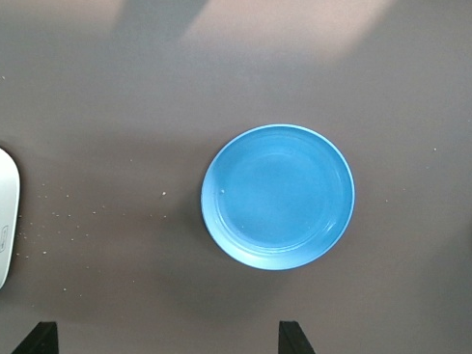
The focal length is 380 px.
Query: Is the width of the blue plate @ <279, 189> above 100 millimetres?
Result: yes
